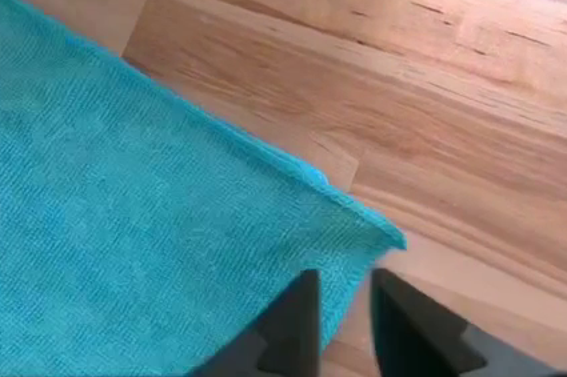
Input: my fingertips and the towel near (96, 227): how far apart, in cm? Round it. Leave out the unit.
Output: 13
